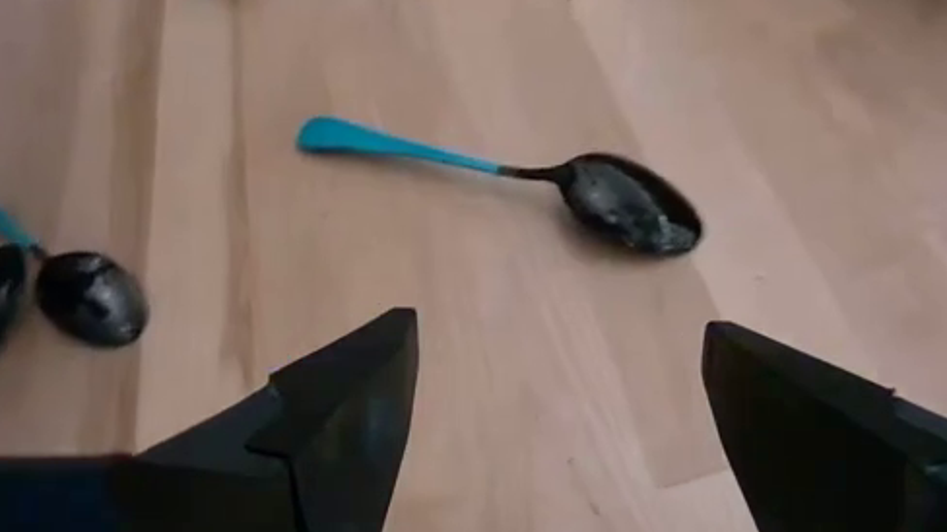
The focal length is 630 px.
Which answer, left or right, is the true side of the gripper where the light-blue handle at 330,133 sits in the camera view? left
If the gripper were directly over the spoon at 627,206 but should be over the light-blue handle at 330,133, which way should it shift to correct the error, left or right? left
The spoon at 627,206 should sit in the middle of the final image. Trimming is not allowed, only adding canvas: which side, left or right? right
